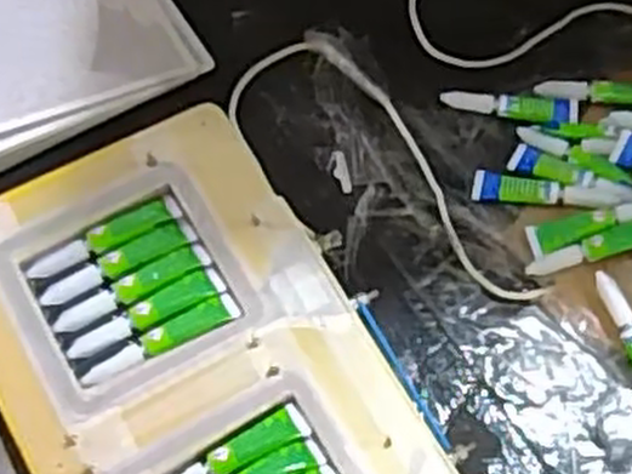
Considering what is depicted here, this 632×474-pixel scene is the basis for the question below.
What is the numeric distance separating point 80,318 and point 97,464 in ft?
0.252

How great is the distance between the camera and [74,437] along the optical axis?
0.464m

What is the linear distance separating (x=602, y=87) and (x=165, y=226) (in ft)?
0.894

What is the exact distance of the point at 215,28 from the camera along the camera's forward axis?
60.4cm

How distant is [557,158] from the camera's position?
1.803 feet

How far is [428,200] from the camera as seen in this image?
1.816 ft

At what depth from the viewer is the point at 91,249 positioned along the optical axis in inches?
19.99

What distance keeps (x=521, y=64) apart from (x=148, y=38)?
0.750ft

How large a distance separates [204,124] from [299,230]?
8.1cm

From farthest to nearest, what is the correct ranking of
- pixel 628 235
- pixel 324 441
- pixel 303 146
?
pixel 303 146 → pixel 628 235 → pixel 324 441

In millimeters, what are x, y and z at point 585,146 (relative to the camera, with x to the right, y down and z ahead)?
(157, -53, 547)

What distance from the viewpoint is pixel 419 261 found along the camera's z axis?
53.7cm

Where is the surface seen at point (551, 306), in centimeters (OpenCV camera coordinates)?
(13.0, 3.8, 51.9)

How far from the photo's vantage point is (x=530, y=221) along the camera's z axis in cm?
54.1

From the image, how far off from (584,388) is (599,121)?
16.3cm

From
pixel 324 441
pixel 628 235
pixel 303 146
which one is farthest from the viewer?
pixel 303 146

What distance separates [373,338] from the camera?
48.4 centimetres

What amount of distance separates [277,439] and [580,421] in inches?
6.41

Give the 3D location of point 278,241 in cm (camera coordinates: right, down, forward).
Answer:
(-1.9, 0.3, 50.5)

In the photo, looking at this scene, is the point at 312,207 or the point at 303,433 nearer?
the point at 303,433

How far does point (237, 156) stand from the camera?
1.729 feet

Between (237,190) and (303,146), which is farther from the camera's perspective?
(303,146)

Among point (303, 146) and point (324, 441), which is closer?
point (324, 441)
